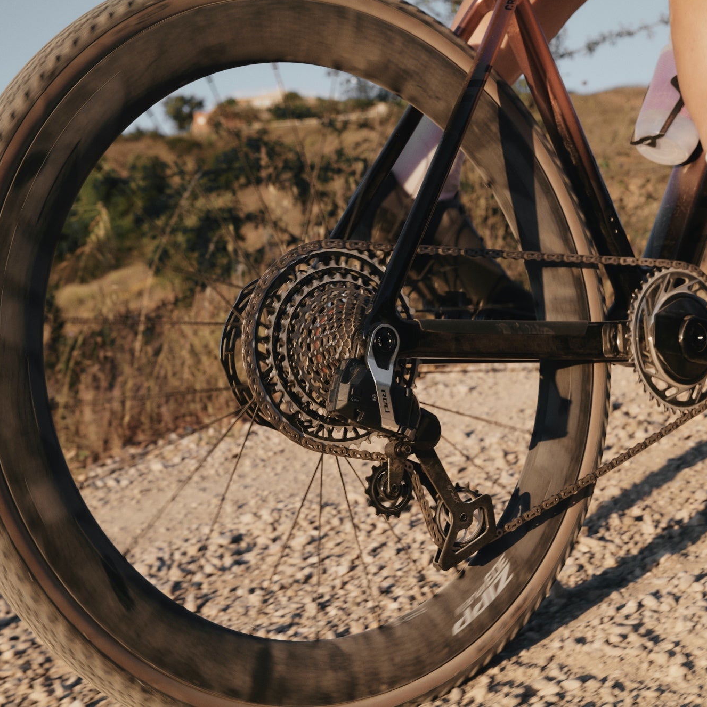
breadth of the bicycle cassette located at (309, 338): 0.19 m
